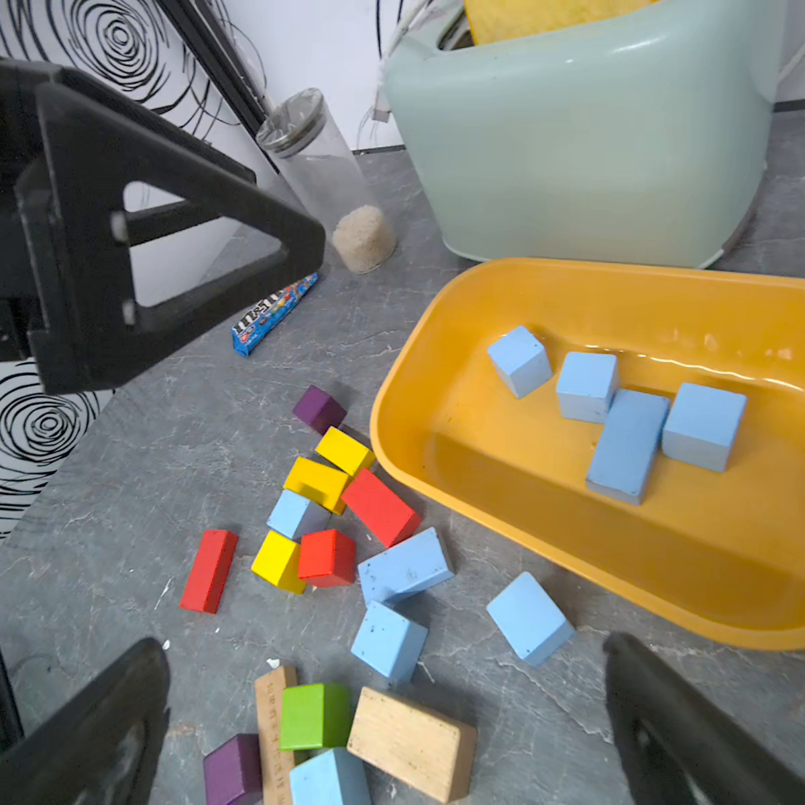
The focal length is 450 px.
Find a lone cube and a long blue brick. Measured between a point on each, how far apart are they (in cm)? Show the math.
Lone cube: at (528, 616), depth ≈ 23.1 cm
Long blue brick: at (406, 564), depth ≈ 29.3 cm
Gap across the image ≈ 6.0 cm
Depth gap = 29.3 − 23.1 = 6.2 cm
Distance = √(gap across the image² + depth gap²) = √(6.0² + 6.2²) = 8.6 cm
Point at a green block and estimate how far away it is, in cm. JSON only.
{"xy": [316, 715], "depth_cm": 25.7}
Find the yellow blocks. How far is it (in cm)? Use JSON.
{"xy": [318, 481], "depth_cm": 36.3}
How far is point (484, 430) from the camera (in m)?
0.326
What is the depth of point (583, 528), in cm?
26.3
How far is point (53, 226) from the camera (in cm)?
10.3
